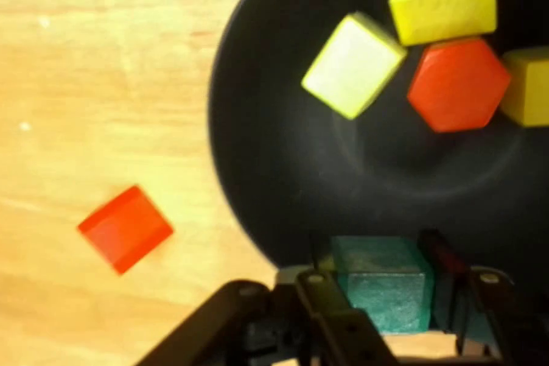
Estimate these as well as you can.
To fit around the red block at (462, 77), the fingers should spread 3.6 cm.
